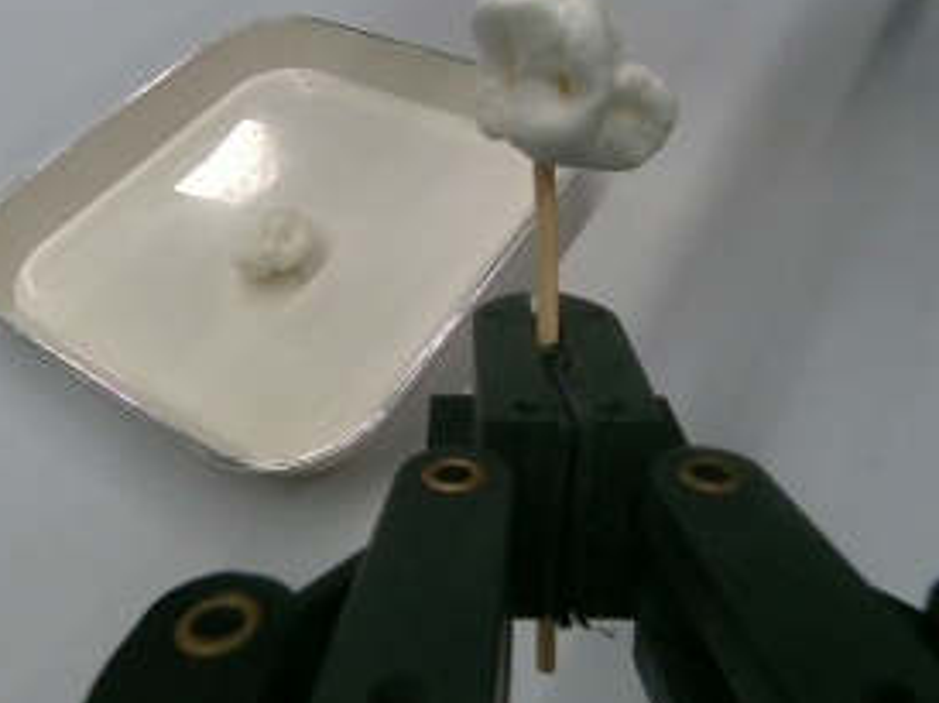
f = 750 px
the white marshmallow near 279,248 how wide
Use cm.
2.3 cm

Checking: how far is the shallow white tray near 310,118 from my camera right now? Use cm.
26.3 cm

